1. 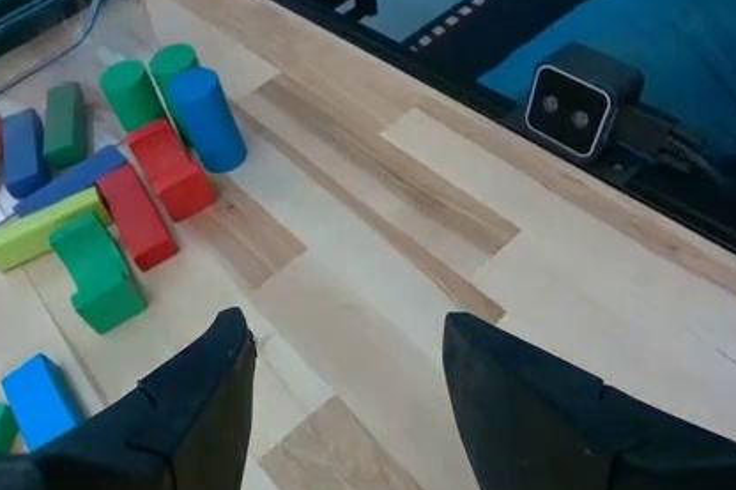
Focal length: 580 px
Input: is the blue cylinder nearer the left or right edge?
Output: left
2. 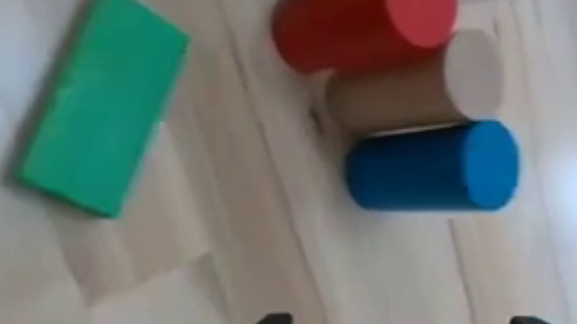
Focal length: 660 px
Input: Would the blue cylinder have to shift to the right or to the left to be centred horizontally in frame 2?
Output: left
